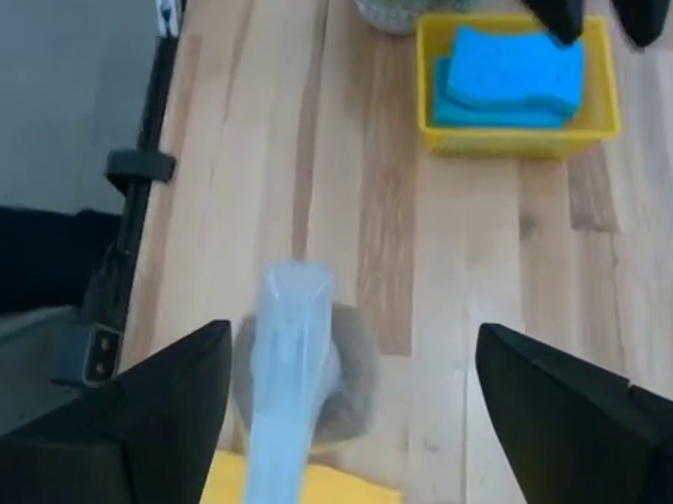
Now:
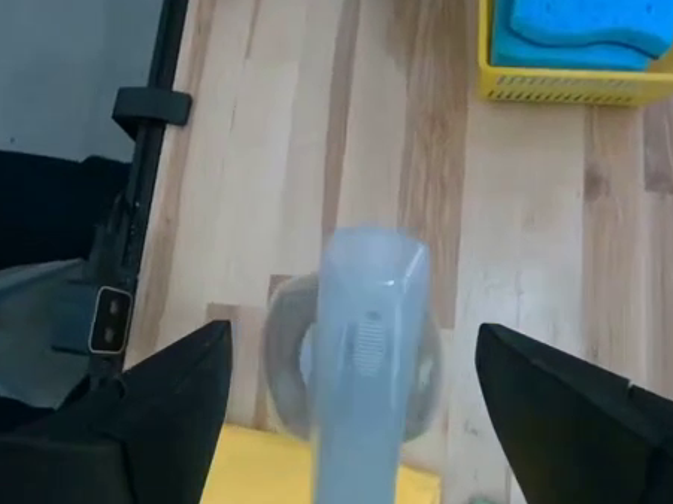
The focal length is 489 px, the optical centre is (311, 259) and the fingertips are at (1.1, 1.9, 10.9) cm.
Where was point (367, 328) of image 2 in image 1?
[286, 330]
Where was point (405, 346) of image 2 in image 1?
[312, 342]
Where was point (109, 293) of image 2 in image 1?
[101, 331]
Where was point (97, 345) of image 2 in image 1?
[90, 376]
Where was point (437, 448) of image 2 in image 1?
[399, 464]
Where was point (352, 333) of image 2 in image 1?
[276, 334]
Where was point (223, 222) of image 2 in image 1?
[203, 266]
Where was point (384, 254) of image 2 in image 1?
[303, 279]
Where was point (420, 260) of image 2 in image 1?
[330, 281]
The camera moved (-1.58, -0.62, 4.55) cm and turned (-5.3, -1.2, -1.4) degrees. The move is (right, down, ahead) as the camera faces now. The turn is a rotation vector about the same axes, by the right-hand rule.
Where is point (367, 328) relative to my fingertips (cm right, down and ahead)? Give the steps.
Match in image 1: (286, 330)
Lens distortion: small
Without the rotation = (286, 330) rotated by (5.3, 1.2, 1.4) degrees = (295, 284)
Parallax in x = 295 − 367 = -72 px
Pixels from centre = 295 − 311 = -16 px
Depth = (focal length × move right − pixels from centre × move ahead) ÷ parallax = (489 × (-1.58) − (-16) × 4.55) ÷ (-72) = (-772.62 − (-72.8)) ÷ (-72) = -699.82 ÷ (-72) = 9.7 cm
Right of the camera = (x − centre x) × depth ÷ focal length = (367 − 311) × 9.7 ÷ 489 = 1.1 cm
Down from the camera = (y − centre y) × depth ÷ focal length = (328 − 259) × 9.7 ÷ 489 = 1.4 cm
Offset = (right, down, depth) − fingertips = (1.1, 1.4, 9.7) − (1.1, 1.9, 10.9) = (0.0, -0.5, -1.2) cm
Between the fingers? yes
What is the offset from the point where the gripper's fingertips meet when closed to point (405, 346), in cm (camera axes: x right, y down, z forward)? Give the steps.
Match in image 1: (312, 342)
Lens distortion: small
Without the rotation = (312, 342) rotated by (5.3, 1.2, 1.4) degrees = (321, 296)
Parallax in x = 321 − 405 = -84 px
Pixels from centre = 321 − 311 = 10 px
Depth = (focal length × move right − pixels from centre × move ahead) ÷ parallax = (489 × (-1.58) − 10 × 4.55) ÷ (-84) = (-772.62 − 45.5) ÷ (-84) = -818.12 ÷ (-84) = 9.7 cm
Right of the camera = (x − centre x) × depth ÷ focal length = (405 − 311) × 9.7 ÷ 489 = 1.9 cm
Down from the camera = (y − centre y) × depth ÷ focal length = (346 − 259) × 9.7 ÷ 489 = 1.7 cm
Offset = (right, down, depth) − fingertips = (1.9, 1.7, 9.7) − (1.1, 1.9, 10.9) = (0.8, -0.2, -1.2) cm
Between the fingers? yes
